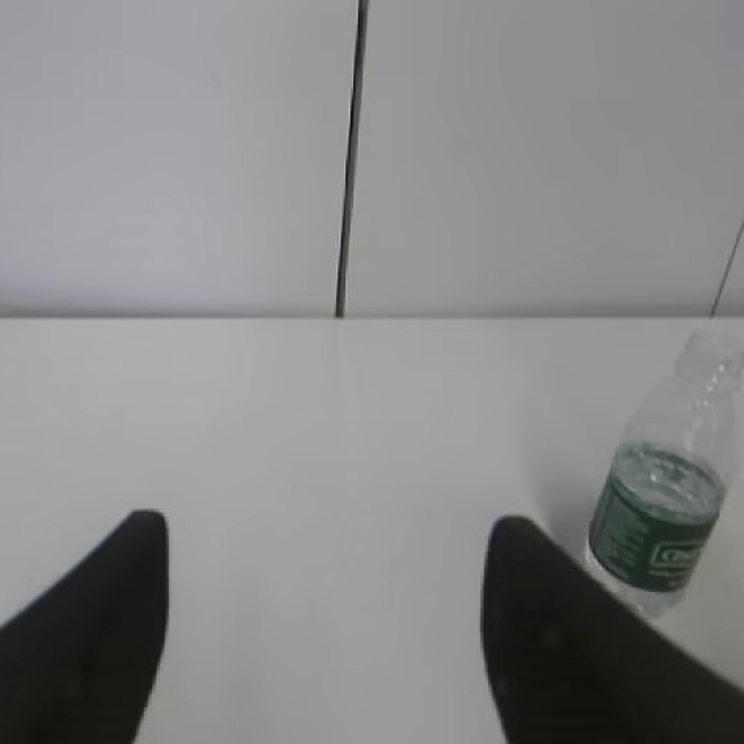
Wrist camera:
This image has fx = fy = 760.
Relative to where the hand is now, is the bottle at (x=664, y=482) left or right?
The answer is right.
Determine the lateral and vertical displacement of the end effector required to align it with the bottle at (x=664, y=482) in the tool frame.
It's 18.1 cm to the right and 14.5 cm down in the gripper's frame.
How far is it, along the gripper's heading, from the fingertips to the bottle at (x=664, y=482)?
26.0 cm or so.
